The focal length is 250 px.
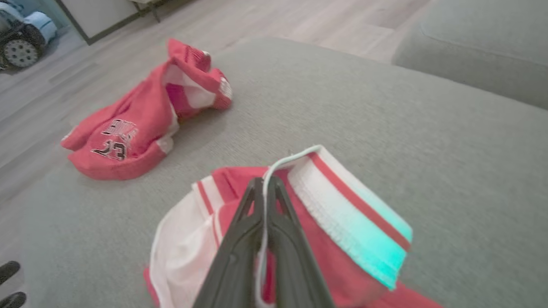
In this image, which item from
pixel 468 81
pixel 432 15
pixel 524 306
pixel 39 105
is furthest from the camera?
pixel 39 105

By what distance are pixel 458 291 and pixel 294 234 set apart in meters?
0.13

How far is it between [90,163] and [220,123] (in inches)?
6.08

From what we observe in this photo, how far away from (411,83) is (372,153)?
0.402ft

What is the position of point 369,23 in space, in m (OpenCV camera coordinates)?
(0.425, -0.583, 1.126)

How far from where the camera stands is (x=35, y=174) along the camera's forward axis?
934 millimetres

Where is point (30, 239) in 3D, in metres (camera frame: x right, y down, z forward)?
(-0.295, 0.103, 0.268)

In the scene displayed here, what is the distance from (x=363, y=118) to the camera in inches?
9.74

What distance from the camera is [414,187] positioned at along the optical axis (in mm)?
187

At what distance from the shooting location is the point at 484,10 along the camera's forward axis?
0.38 metres

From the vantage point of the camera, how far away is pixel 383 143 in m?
0.22

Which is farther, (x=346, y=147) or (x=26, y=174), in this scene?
(x=26, y=174)

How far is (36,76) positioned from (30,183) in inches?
49.37

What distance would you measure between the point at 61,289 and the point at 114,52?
5.963 ft

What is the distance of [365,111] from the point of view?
25.4cm

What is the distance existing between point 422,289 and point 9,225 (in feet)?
4.04

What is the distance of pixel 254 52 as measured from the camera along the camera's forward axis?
0.41m

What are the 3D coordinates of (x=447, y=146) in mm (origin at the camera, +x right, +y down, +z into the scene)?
(144, -6, 207)

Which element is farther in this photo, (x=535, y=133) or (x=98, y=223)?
(x=98, y=223)

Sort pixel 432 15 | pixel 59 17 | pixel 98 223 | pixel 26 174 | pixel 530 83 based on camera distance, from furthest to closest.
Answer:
pixel 59 17 → pixel 26 174 → pixel 432 15 → pixel 530 83 → pixel 98 223

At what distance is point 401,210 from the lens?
17.7 cm

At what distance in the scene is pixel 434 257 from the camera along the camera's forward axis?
152 mm

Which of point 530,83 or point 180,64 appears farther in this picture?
point 530,83
